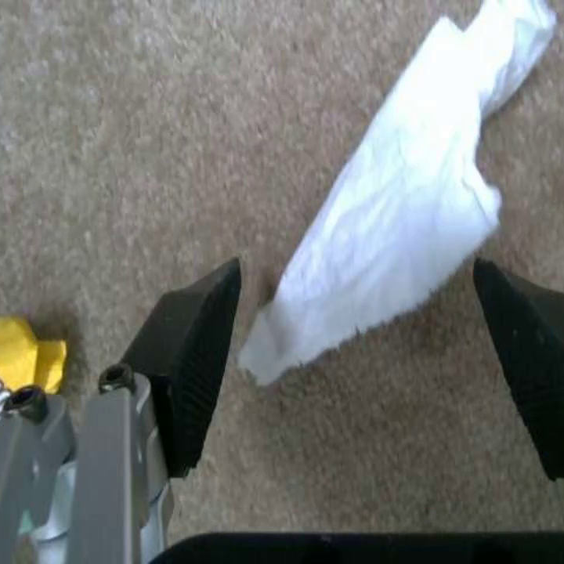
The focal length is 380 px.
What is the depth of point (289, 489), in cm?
15.1
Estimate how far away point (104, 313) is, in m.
0.157
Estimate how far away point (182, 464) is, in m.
0.090
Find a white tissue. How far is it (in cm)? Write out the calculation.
Position in the image: (408, 210)
Endpoints: (350, 159), (482, 241)
Size in pixels = sqrt((482 - 350)^2 + (241 - 159)^2) = 155 px
Real size ≈ 4.9 cm
Depth = focal length * real size / size in pixels = 380 * 4.9 / 155 = 12.0 cm
